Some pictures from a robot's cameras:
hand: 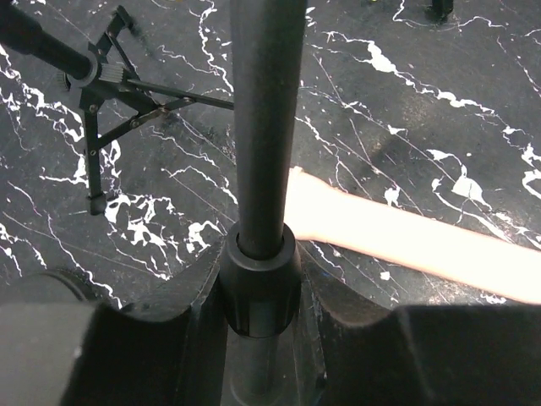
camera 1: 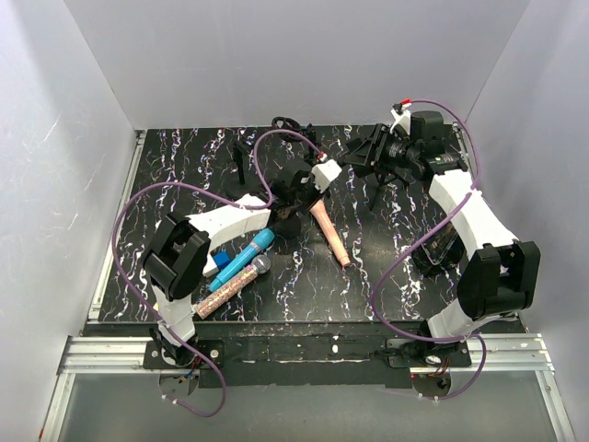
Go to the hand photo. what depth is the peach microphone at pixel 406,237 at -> The peach microphone at pixel 406,237 sits about 199 millimetres away.
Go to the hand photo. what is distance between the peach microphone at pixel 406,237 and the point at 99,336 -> I'd say 194 millimetres.
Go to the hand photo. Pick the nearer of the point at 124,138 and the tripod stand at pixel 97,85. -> Pretty sure it's the tripod stand at pixel 97,85.
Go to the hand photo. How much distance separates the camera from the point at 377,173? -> About 236 millimetres from the camera.
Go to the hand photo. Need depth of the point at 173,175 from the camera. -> Roughly 277 millimetres.
